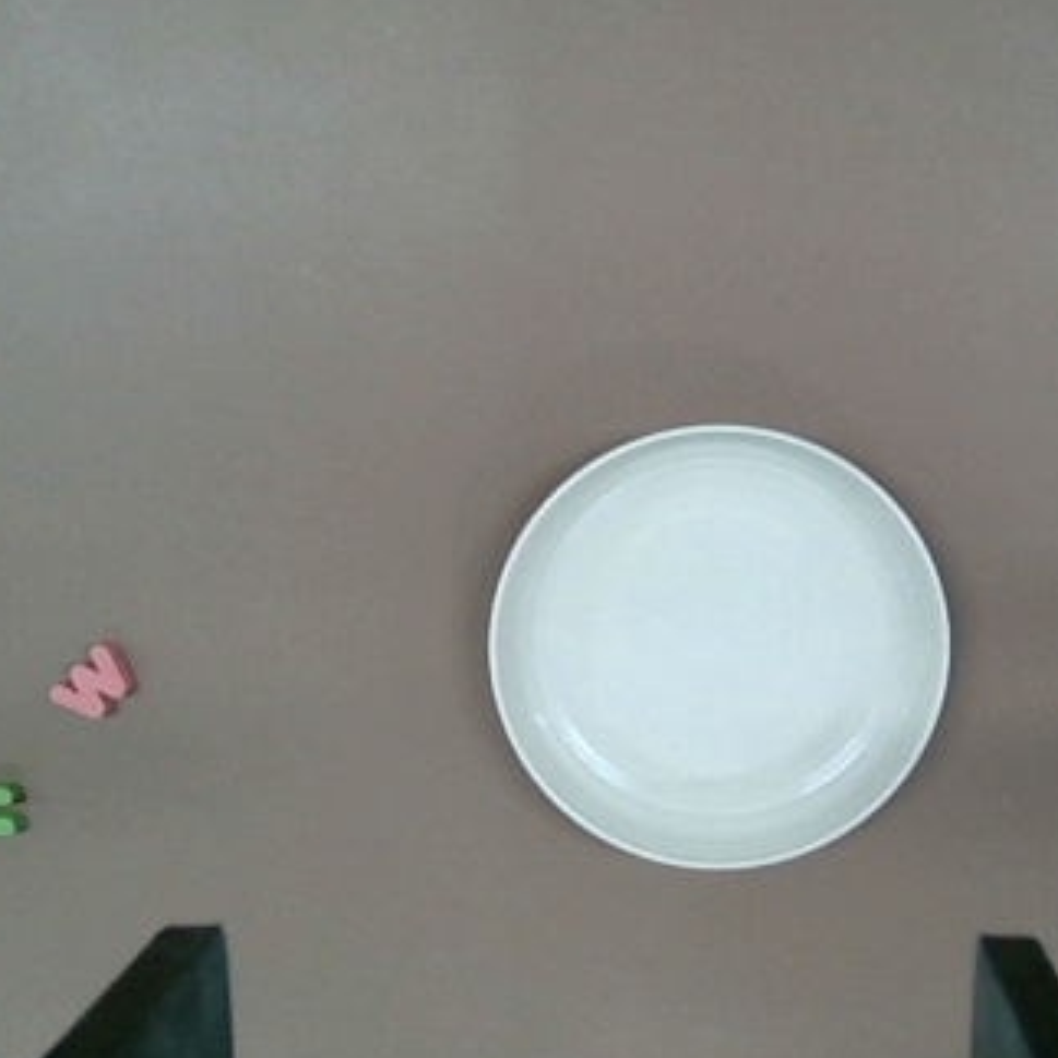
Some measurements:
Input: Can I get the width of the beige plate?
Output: about 199 millimetres
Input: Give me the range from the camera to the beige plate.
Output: about 567 millimetres
